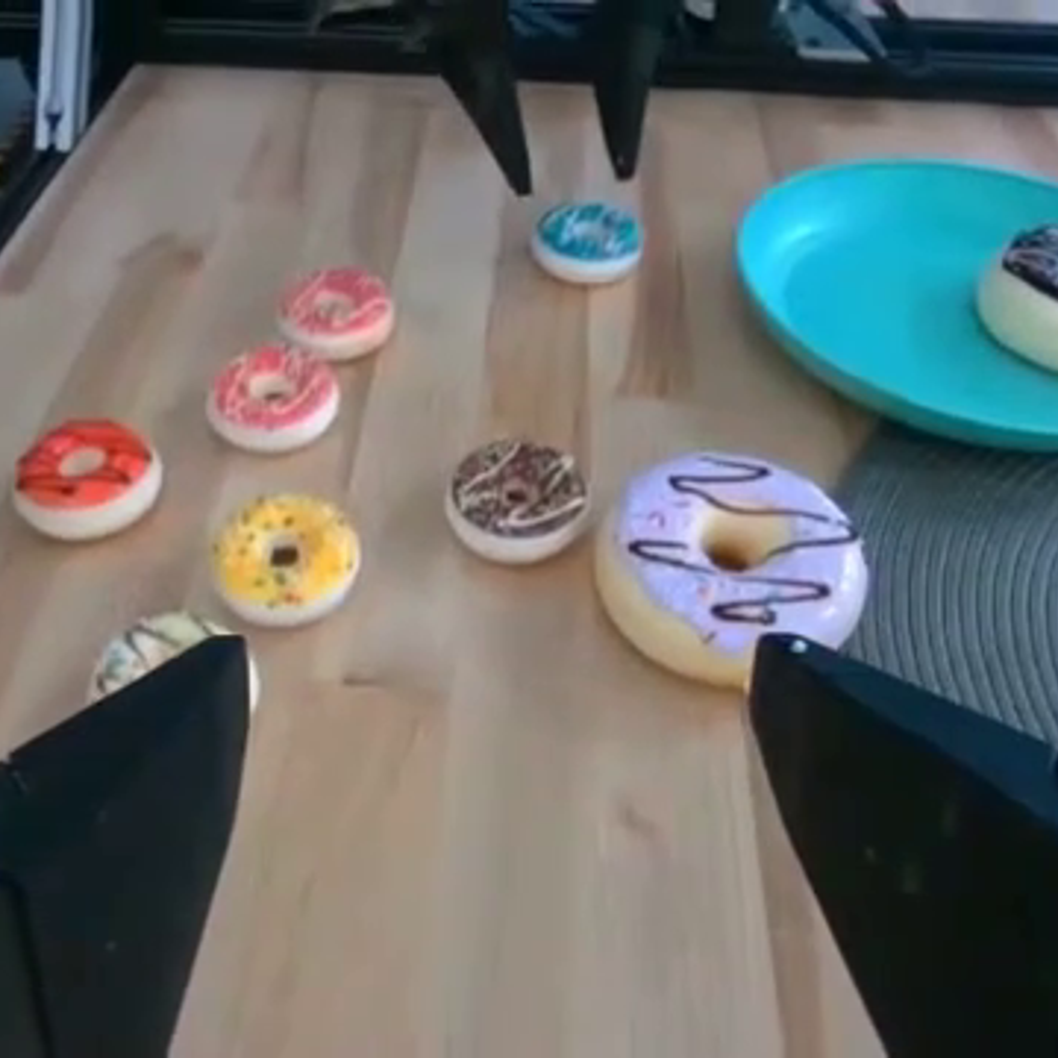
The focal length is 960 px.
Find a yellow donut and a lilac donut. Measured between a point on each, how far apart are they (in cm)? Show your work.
Yellow donut: at (283, 542), depth ≈ 31.3 cm
Lilac donut: at (727, 553), depth ≈ 31.1 cm
Difference across the image ≈ 14.4 cm
Depth difference = 31.3 - 31.1 = 0.2 cm
Total distance = √(difference across the image² + depth difference²) = √(14.4² + 0.2²) = 14.4 cm
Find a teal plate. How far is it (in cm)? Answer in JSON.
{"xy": [871, 236], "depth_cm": 45.2}
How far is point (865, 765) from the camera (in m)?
0.085
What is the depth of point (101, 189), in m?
0.484
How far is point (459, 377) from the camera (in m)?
0.390
